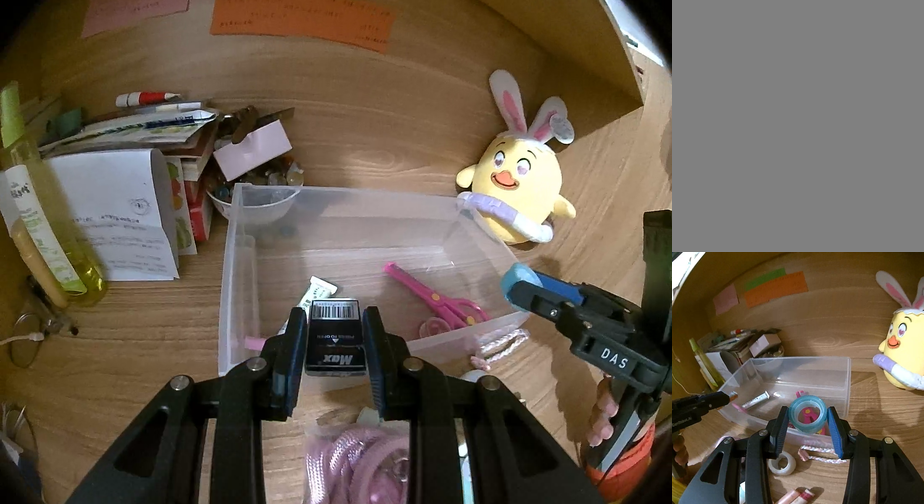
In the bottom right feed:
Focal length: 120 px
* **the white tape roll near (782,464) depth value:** 6.1 inches.
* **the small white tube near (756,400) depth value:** 10.4 inches.
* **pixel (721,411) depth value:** 8.1 inches.
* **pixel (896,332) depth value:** 6.2 inches.
